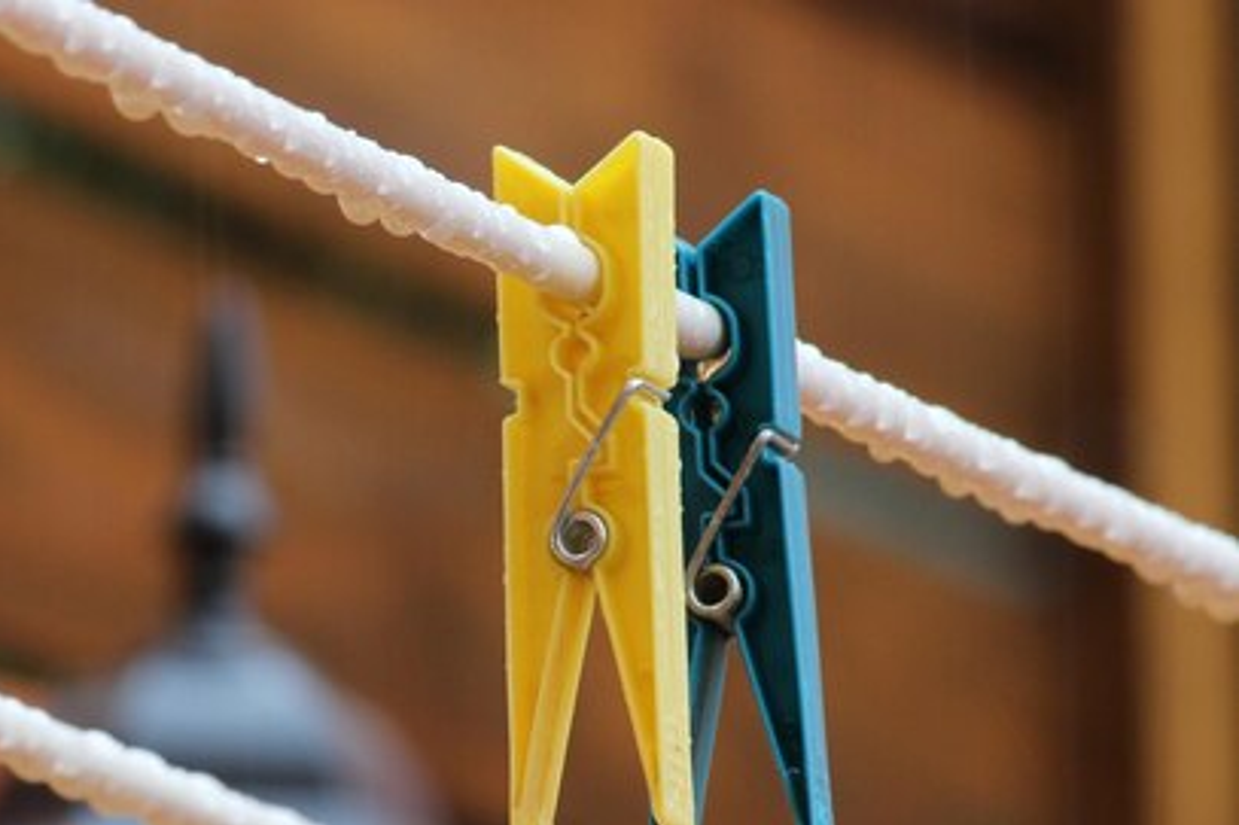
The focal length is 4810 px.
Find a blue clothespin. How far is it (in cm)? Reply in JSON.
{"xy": [750, 528], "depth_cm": 49.8}
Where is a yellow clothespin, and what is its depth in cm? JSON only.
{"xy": [592, 482], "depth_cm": 48.8}
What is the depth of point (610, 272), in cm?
49.7
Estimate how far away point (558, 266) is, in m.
0.494
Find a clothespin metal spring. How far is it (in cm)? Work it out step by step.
Position in the image: (723, 573)
Endpoints: (698, 619), (765, 427)
Apparent size = √((765 − 698)² + (619 − 427)²) = 203 px
True size ≈ 2.1 cm
Distance = focal length × true size ÷ apparent size = 4810 × 2.1 ÷ 203 = 49.8 cm
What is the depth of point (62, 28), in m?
0.498
